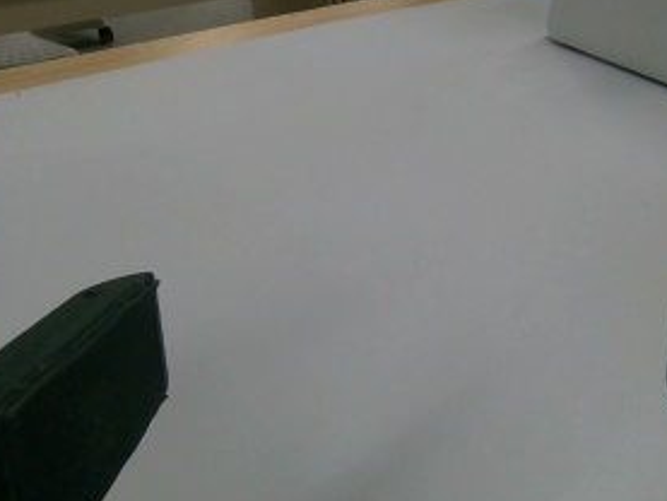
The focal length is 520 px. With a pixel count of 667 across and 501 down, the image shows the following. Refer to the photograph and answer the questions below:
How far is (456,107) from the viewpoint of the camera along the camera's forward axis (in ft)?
1.108

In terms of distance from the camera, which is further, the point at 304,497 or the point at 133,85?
the point at 133,85

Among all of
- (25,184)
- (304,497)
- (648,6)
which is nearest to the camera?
(304,497)

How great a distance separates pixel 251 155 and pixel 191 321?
4.77 inches

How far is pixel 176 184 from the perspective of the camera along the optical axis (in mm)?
269

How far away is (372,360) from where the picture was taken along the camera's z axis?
0.187 meters

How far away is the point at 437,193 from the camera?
265 millimetres

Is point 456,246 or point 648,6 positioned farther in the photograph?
point 648,6

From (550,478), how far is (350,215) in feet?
0.466

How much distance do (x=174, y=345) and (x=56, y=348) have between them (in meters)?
0.128

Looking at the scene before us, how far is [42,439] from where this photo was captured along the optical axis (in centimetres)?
6.2

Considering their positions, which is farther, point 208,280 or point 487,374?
point 208,280

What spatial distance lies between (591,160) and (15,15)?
1.335 meters

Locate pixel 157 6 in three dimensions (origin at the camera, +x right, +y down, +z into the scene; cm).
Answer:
(-44.7, -62.4, 135.6)

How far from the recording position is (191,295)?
0.692 ft

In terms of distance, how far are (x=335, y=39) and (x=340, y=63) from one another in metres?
0.049

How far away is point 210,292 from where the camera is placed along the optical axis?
0.212 metres

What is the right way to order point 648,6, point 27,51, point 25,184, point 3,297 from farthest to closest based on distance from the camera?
point 27,51 → point 648,6 → point 25,184 → point 3,297

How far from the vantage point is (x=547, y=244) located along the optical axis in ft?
0.773

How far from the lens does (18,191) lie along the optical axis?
26.4 cm

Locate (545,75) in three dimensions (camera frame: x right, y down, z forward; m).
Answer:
(0.157, -0.129, 0.379)

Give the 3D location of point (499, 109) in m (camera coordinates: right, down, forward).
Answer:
(0.109, -0.092, 0.336)

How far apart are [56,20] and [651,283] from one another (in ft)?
4.623
